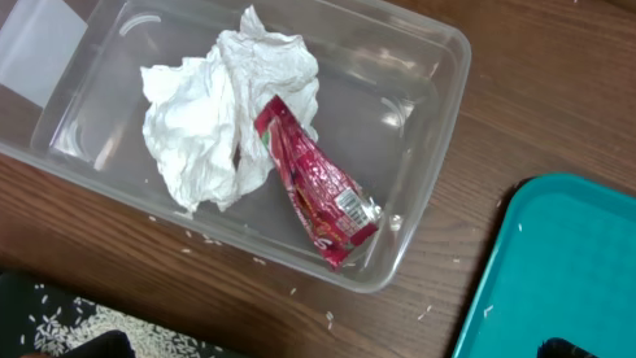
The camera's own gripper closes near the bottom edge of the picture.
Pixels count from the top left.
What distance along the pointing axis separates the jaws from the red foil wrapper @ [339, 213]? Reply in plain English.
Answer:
Only counting the approach direction, the red foil wrapper @ [339, 213] is forward of the fingertip plane by 23.6 cm.
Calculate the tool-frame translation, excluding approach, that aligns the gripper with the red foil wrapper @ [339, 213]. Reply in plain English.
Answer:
The sideways and vertical offset from the gripper's axis to the red foil wrapper @ [339, 213] is 0.2 cm right and 8.4 cm down.
